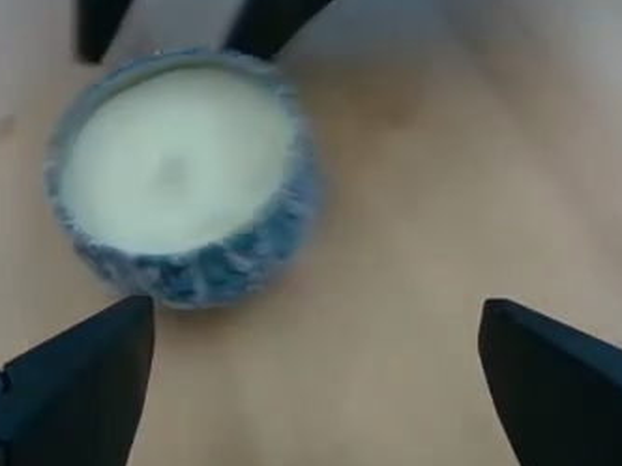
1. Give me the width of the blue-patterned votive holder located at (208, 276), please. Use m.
approximately 0.059 m
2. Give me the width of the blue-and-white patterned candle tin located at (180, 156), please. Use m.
approximately 0.059 m
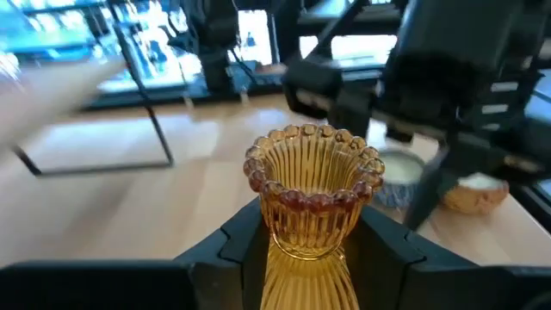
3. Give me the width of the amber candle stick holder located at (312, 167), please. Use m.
approximately 0.039 m
